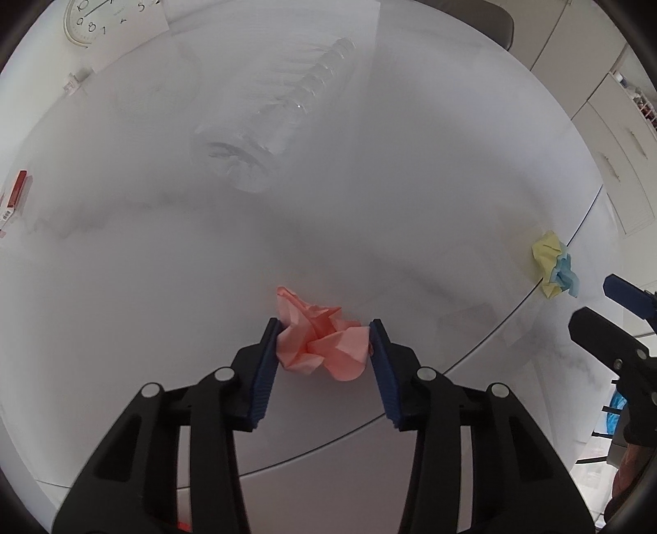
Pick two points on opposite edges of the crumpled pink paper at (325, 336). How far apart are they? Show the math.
Physical size ≈ 3.7 cm
Endpoints: (285, 328), (368, 345)
Apparent size = √((368 - 285)² + (345 - 328)²) = 85 px
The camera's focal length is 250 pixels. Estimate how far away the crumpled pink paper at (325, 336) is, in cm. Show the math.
Distance from the camera = focal length × physical size / apparent size = 250 × 3.7 / 85 = 10.9 cm
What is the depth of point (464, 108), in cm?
17.4
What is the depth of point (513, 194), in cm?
15.0
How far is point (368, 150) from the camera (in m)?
0.153
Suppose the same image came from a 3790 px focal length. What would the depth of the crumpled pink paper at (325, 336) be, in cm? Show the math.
Distance from the camera = focal length × physical size / apparent size = 3790 × 3.7 / 85 = 165.0 cm
